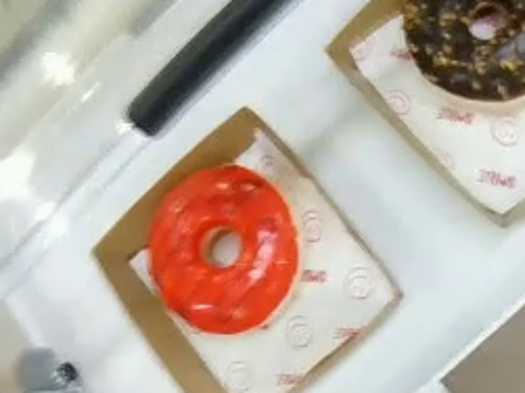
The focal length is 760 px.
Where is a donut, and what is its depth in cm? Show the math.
Location: (222, 297)
Opposite edges: (215, 168), (230, 333)
Size in pixels = √((230 - 215)² + (333 - 168)²) = 166 px
True size ≈ 9.2 cm
Depth = focal length × true size / size in pixels = 760 × 9.2 / 166 = 42.1 cm
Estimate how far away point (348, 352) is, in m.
0.411
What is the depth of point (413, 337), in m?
0.412
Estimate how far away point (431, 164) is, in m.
0.408
